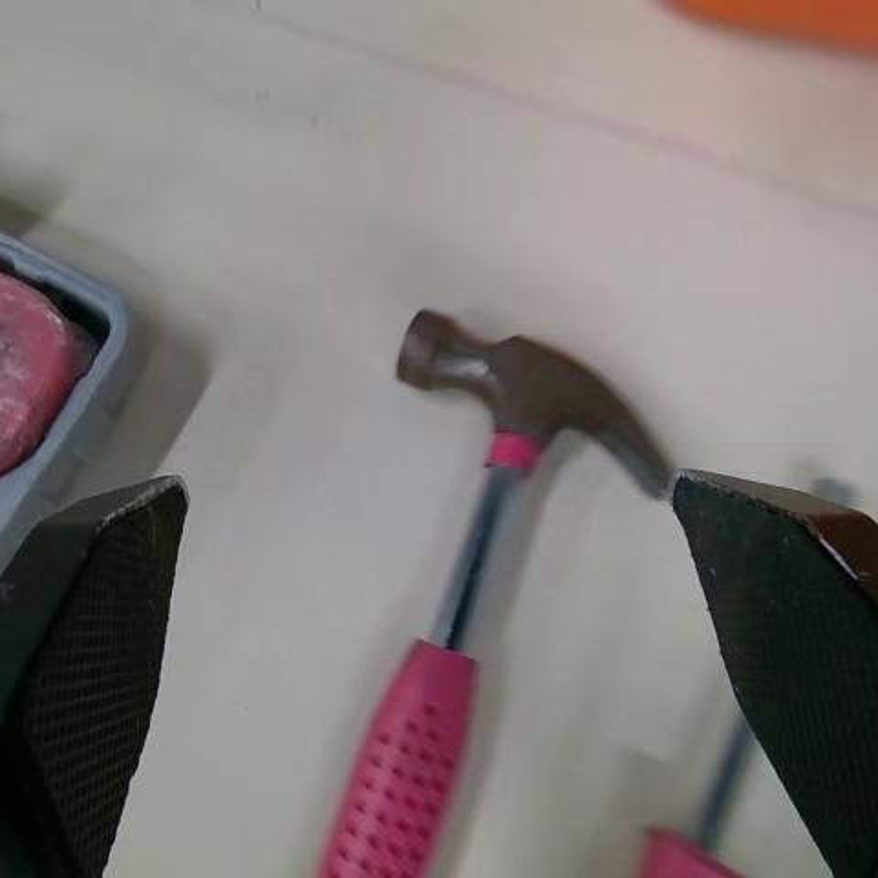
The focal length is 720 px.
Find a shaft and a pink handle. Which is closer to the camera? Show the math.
Shaft: at (469, 575), depth ≈ 16.1 cm
Pink handle: at (392, 813), depth ≈ 14.0 cm
Compare the depths: 14.0 < 16.1
Answer: pink handle
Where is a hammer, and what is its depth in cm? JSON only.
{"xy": [535, 388], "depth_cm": 16.7}
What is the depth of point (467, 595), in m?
0.160
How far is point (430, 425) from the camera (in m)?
0.179
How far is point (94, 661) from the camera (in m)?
0.067
